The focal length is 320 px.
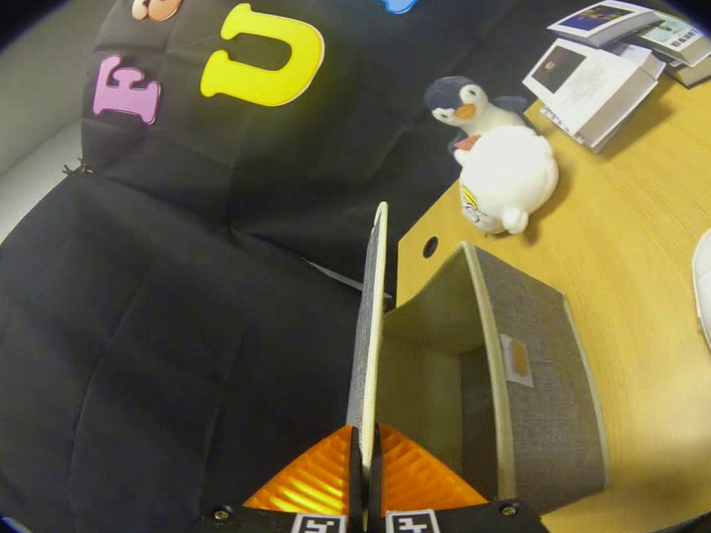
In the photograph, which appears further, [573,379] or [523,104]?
[523,104]

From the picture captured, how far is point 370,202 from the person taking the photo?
917mm

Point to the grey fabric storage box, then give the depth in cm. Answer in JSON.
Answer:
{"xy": [542, 396], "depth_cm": 18.0}

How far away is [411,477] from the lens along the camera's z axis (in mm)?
86

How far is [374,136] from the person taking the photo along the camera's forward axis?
29.60 inches

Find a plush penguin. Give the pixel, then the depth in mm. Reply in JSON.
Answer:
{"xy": [498, 155], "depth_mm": 399}

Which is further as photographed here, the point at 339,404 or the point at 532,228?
the point at 339,404

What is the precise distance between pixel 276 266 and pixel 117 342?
58.1cm

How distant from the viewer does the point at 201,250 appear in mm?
963

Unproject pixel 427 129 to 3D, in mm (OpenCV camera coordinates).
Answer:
(170, -388, 710)

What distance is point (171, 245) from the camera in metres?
0.922

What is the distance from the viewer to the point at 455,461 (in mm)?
323

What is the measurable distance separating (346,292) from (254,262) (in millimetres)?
337

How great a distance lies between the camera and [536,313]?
0.254 m

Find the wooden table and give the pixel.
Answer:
(640,229)

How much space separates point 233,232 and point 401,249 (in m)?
0.588

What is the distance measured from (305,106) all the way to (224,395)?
0.880 m

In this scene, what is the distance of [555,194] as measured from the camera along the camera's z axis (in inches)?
15.94

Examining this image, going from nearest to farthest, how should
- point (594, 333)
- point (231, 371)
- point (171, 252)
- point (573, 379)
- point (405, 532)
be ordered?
point (405, 532) < point (573, 379) < point (594, 333) < point (231, 371) < point (171, 252)

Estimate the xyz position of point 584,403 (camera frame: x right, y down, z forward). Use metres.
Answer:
(0.207, 0.135, 0.210)
